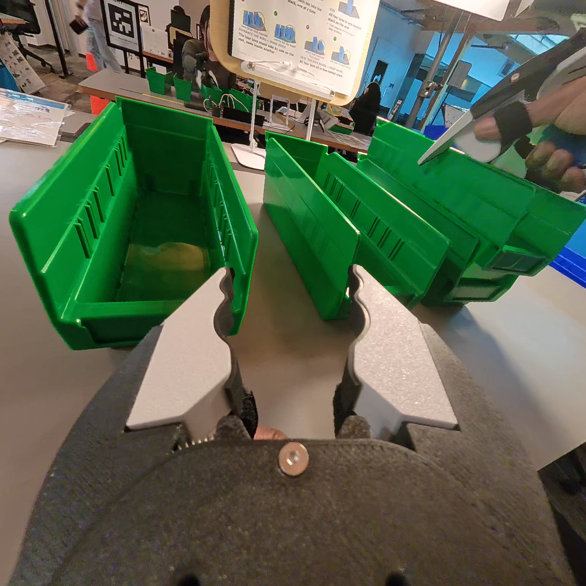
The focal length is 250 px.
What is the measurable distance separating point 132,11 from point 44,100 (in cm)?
237.3

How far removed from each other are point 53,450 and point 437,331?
33.5cm

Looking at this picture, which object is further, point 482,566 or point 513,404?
point 513,404

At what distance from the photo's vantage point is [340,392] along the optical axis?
0.193 metres

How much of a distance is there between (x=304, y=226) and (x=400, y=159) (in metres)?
0.196

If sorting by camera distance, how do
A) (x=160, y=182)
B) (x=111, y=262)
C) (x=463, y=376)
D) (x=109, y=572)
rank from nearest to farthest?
(x=109, y=572)
(x=463, y=376)
(x=111, y=262)
(x=160, y=182)

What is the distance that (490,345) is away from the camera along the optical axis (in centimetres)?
29.2

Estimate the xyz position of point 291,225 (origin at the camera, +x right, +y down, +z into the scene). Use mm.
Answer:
(-2, -82, 299)

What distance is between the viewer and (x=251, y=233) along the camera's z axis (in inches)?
5.62

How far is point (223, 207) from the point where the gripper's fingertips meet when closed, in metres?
0.099

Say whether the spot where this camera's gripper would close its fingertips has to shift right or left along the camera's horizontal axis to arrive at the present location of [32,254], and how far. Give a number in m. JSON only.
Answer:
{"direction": "left", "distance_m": 0.116}

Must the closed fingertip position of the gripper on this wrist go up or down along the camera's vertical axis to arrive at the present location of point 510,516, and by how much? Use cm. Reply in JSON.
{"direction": "down", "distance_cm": 5.8}

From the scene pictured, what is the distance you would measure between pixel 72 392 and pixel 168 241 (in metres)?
0.175

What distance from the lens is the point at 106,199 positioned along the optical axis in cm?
20.6

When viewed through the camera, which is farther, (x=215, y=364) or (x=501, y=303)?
(x=501, y=303)

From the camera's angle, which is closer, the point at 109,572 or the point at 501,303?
the point at 109,572

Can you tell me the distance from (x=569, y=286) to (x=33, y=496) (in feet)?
2.643

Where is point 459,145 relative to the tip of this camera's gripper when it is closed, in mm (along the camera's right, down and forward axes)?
(184, -147, 120)

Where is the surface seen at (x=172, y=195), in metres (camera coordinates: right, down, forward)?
(-0.172, -0.139, 0.351)

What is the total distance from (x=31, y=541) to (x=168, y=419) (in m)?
0.026

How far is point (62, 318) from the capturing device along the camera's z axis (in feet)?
0.417

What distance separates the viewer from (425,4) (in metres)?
4.825

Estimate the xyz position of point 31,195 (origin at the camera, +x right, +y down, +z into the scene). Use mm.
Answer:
(-122, -45, 114)

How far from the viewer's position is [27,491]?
4.57 inches

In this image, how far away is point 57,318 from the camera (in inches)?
4.91

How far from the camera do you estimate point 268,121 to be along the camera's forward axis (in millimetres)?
1709

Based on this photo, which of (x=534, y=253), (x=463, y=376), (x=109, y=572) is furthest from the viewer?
(x=534, y=253)
